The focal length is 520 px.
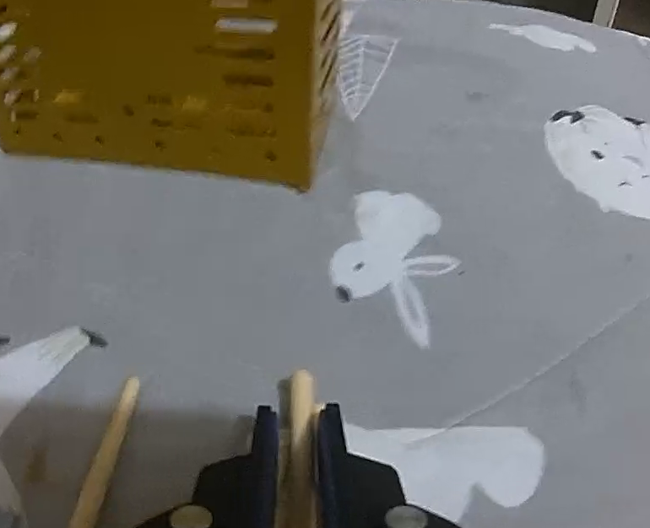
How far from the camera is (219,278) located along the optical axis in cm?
16.6

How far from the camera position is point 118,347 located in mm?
146

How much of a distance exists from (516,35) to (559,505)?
294mm

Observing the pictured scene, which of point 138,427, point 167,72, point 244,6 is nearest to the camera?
point 138,427

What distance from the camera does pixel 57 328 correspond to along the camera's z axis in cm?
14.8

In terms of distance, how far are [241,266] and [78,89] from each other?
9.9 centimetres

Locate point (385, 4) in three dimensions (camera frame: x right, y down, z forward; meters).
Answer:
(0.043, -0.176, 0.322)

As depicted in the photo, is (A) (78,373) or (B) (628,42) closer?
(A) (78,373)

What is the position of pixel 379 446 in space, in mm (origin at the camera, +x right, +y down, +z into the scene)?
(15, 48, 131)

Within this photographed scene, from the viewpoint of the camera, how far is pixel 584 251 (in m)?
0.183

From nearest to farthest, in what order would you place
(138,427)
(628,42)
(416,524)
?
(416,524) → (138,427) → (628,42)

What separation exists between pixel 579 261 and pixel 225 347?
131 millimetres

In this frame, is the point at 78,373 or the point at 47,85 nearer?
the point at 78,373

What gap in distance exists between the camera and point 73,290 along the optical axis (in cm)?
15.8

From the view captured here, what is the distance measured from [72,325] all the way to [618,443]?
0.172 m

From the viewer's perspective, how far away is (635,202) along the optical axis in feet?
0.680

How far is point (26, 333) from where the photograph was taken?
0.146 metres

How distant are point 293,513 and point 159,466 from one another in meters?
0.037

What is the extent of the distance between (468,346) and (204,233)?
0.097 metres

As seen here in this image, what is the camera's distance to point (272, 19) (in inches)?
6.05

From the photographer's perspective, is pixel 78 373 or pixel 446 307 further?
pixel 446 307

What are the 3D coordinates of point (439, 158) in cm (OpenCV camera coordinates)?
(4.9, -4.5, 21.4)

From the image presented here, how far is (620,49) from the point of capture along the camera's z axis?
32.6 centimetres
